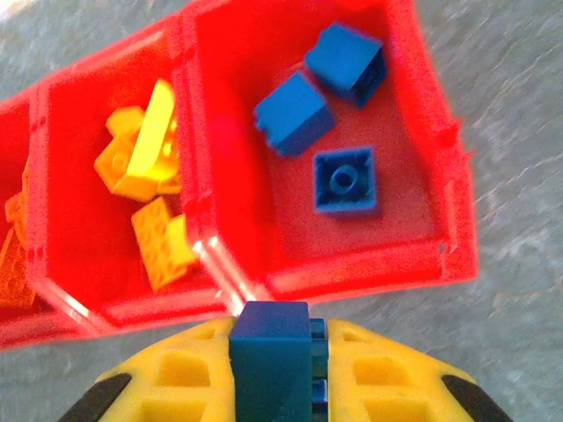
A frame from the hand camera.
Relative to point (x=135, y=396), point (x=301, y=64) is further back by 19.4 centimeters.
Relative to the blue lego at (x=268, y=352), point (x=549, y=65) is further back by 12.1 centimeters.
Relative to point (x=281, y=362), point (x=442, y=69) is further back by 14.3 centimeters.
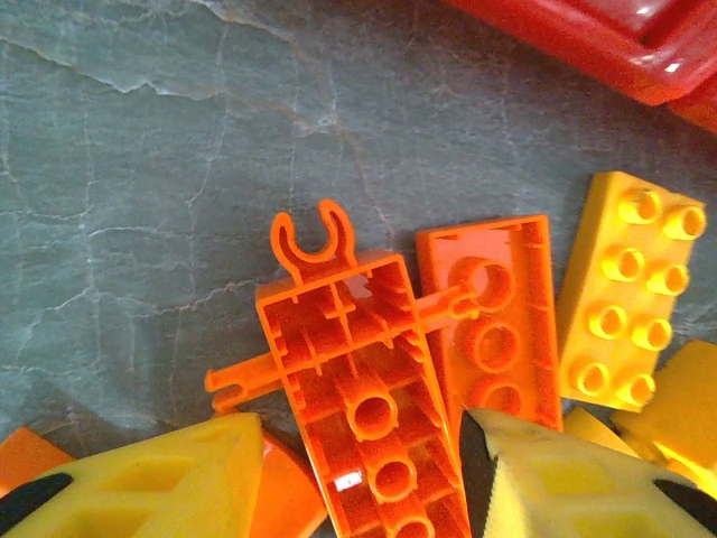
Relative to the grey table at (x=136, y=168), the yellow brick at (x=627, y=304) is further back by 2.2 centimeters.
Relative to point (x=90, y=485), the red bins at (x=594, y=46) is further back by 2.3 centimeters.
